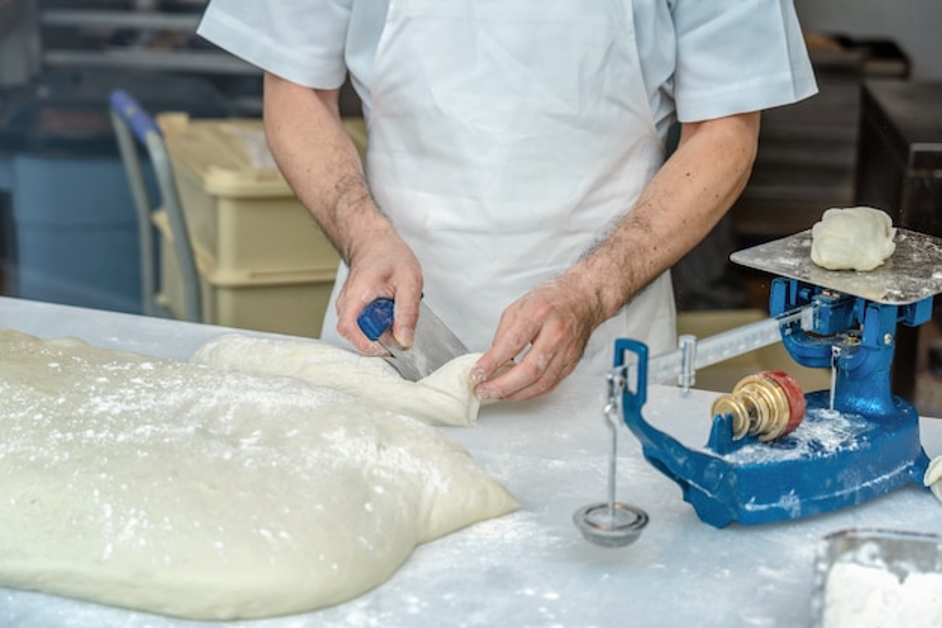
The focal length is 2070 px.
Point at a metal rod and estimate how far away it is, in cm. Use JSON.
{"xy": [724, 347], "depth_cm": 188.4}
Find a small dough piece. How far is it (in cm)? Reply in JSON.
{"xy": [354, 375], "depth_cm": 220.6}
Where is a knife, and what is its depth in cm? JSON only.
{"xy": [423, 344], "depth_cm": 224.2}
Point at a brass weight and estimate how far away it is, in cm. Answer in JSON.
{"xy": [763, 405], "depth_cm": 193.1}
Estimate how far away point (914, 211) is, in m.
3.098
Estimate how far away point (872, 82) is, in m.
3.323
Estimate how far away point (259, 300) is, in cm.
334.1
